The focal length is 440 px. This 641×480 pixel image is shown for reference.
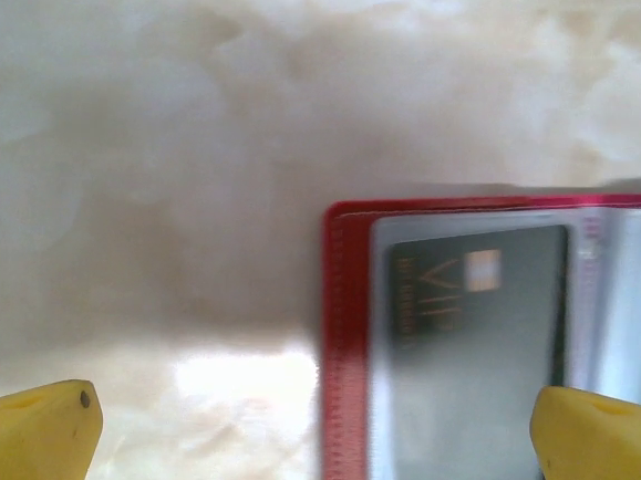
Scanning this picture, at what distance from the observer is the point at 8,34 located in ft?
0.317

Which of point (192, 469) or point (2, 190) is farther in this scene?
point (192, 469)

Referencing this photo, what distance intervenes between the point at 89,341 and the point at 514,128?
0.420ft

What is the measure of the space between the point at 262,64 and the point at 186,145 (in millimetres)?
27

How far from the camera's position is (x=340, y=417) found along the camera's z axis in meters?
0.126

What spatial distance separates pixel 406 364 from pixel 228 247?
60mm

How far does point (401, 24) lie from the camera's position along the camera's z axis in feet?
0.365

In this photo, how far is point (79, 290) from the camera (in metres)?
0.109

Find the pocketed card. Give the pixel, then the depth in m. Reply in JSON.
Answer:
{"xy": [475, 355], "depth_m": 0.128}

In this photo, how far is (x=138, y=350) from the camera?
4.50 inches

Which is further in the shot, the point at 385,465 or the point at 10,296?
the point at 385,465

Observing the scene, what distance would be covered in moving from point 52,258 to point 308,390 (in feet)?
0.251

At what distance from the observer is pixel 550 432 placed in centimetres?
8.8

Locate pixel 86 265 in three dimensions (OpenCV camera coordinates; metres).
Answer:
(-0.059, 0.007, 0.108)

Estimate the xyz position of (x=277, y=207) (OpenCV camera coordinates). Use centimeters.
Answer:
(-1.1, -0.8, 11.4)

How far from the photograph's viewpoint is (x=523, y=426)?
136 millimetres

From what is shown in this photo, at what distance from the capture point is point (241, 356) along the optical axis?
11.9cm
